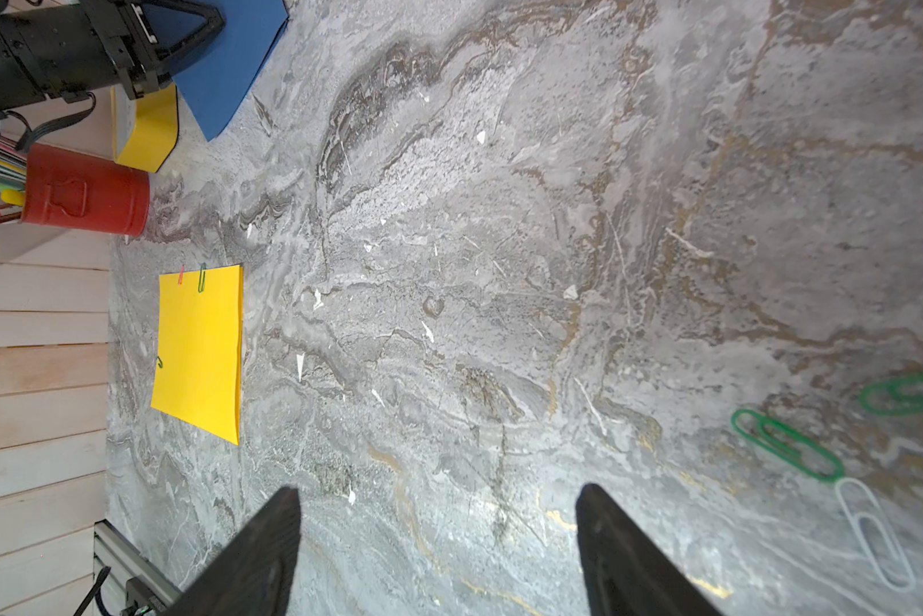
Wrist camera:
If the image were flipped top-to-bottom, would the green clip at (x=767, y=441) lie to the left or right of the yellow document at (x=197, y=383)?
Right.
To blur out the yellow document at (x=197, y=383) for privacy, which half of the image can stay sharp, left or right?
Right.
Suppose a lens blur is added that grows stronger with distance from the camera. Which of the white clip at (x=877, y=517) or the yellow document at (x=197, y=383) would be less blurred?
The white clip.
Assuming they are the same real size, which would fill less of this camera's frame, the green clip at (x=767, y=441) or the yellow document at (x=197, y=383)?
The yellow document.
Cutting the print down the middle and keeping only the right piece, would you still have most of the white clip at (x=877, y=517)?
Yes.
